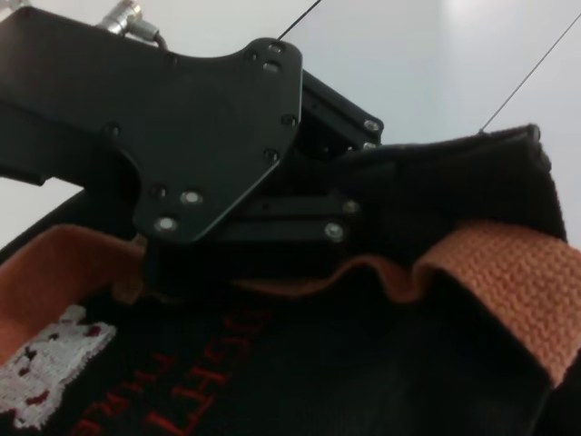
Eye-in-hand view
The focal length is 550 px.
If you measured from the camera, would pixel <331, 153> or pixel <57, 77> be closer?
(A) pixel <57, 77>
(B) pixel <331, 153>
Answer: (A) pixel <57, 77>
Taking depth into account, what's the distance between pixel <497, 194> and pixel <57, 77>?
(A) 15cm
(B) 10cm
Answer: (B) 10cm
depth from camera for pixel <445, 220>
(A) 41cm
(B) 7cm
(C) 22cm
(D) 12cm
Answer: (D) 12cm
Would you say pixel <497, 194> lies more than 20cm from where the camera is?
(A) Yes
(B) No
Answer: (B) No
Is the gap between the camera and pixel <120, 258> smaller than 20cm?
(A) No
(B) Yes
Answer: (B) Yes
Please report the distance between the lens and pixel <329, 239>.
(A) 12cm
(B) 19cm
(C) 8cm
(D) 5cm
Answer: (A) 12cm
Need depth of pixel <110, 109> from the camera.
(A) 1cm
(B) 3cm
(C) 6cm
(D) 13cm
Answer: (D) 13cm
